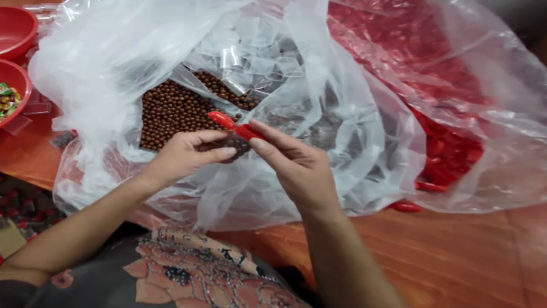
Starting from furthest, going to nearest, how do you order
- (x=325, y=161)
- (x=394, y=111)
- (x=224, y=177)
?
1. (x=394, y=111)
2. (x=224, y=177)
3. (x=325, y=161)

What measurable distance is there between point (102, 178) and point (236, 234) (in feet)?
0.807

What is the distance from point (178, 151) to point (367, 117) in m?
0.286

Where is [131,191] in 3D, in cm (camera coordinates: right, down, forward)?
(-15.0, 6.2, 25.1)

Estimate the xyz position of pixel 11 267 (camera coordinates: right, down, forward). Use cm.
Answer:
(-27.2, 17.6, 20.9)

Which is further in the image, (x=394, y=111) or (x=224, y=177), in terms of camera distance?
(x=394, y=111)

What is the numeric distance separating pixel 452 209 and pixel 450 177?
0.077 m

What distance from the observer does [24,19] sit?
13.28 inches

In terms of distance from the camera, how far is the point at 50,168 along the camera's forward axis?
13.66 inches

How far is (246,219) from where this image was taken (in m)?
0.389

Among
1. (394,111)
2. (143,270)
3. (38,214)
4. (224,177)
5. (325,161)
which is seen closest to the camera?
(143,270)

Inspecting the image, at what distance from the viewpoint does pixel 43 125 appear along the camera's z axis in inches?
13.92

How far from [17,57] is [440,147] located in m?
0.883

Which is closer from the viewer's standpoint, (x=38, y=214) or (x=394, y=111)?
(x=394, y=111)

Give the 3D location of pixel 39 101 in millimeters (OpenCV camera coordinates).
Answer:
(-475, -133, 363)

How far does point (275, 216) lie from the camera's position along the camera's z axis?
0.397 metres

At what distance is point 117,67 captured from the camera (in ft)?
0.871

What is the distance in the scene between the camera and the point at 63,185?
1.047 ft

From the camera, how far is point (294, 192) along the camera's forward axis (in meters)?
0.308

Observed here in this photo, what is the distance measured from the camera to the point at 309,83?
0.451m

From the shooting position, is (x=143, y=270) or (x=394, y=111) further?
(x=394, y=111)

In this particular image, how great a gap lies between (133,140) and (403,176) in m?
0.410

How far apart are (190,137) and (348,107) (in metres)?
0.269
